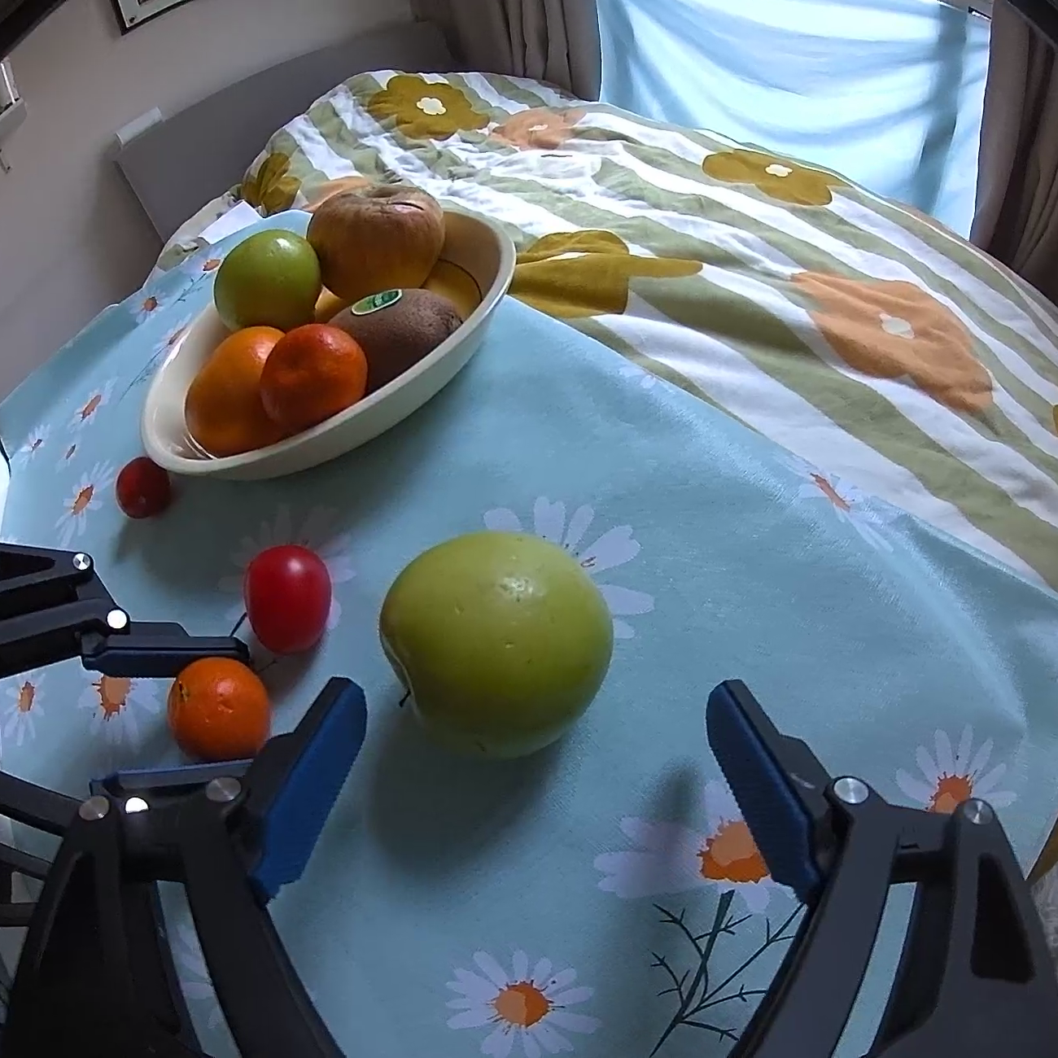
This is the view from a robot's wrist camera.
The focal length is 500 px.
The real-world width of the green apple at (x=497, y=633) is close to 4.8 cm.
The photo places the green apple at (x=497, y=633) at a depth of 9.8 cm.
